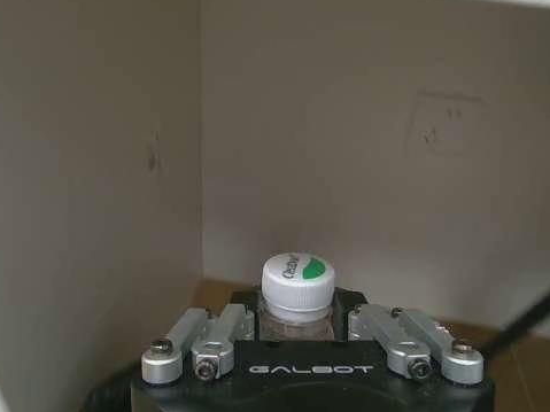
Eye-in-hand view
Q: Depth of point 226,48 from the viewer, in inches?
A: 21.8 inches
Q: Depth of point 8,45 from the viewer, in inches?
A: 9.6 inches
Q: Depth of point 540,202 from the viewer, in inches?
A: 23.4 inches
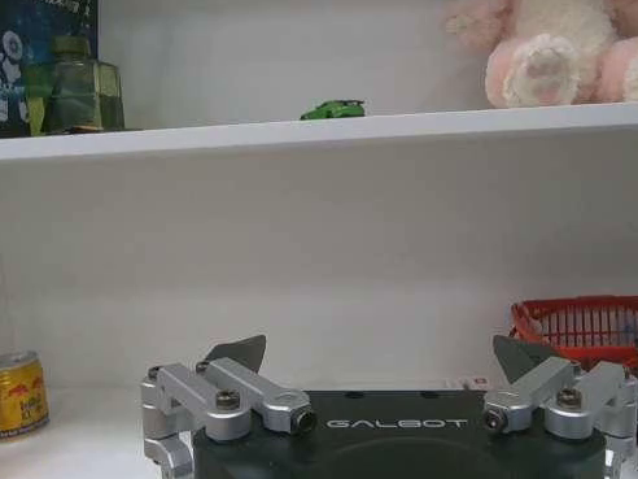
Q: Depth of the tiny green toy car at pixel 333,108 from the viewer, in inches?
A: 19.3 inches
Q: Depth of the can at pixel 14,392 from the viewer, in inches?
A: 24.5 inches
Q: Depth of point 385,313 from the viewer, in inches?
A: 27.3 inches
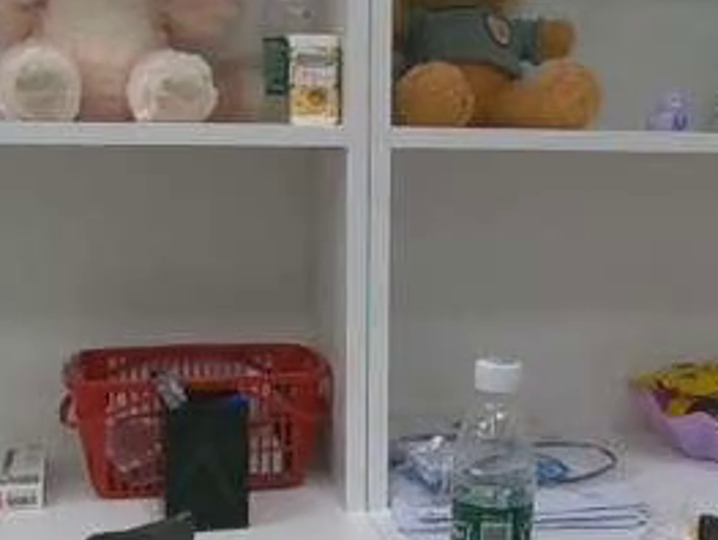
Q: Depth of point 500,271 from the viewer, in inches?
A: 47.6 inches
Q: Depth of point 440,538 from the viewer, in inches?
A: 35.0 inches
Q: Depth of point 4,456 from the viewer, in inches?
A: 41.4 inches
